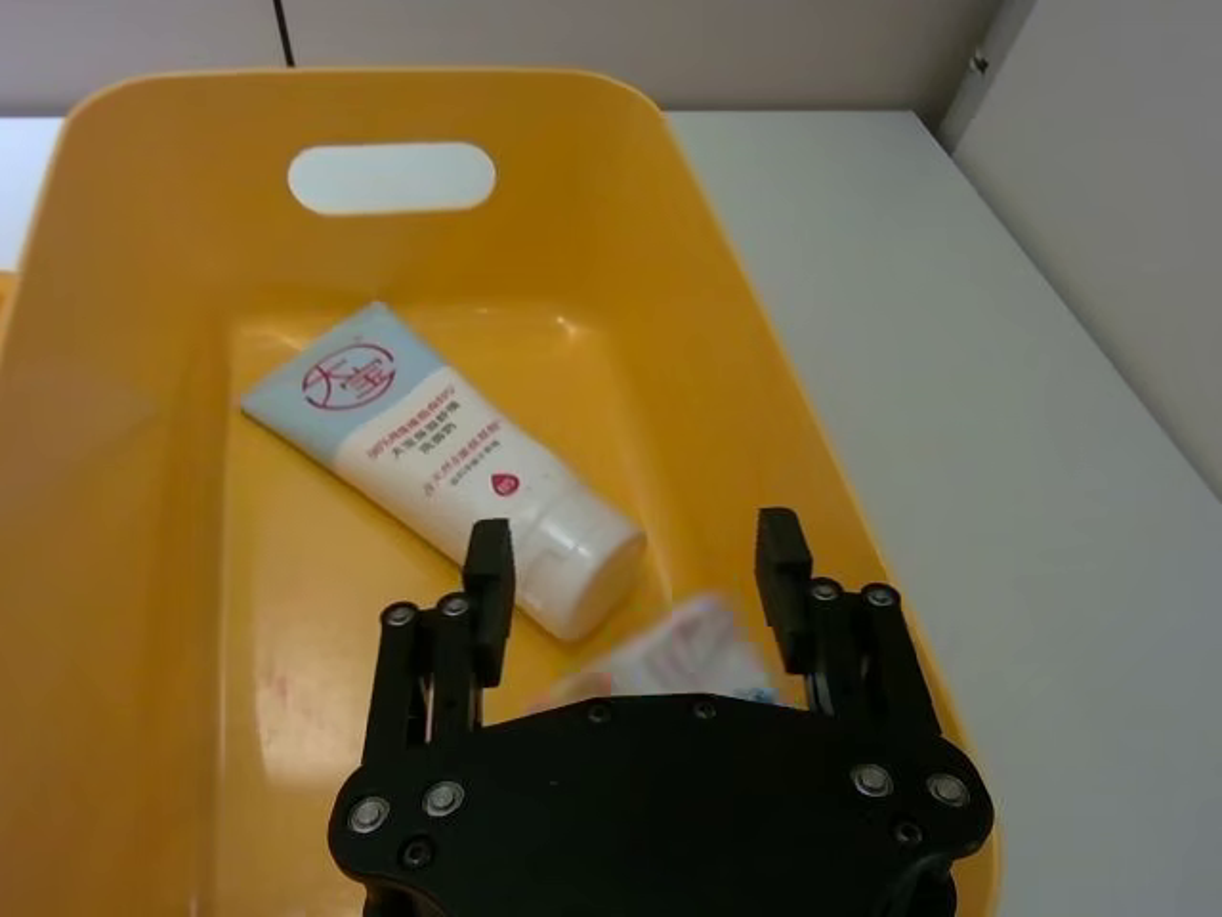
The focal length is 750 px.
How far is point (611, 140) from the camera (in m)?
0.29
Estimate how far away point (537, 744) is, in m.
0.11
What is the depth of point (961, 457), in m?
0.35
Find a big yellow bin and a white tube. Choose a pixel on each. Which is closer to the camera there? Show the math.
Big yellow bin: at (115, 575), depth ≈ 21.0 cm
White tube: at (436, 465), depth ≈ 27.0 cm
Comparison: 21.0 < 27.0
Closer: big yellow bin
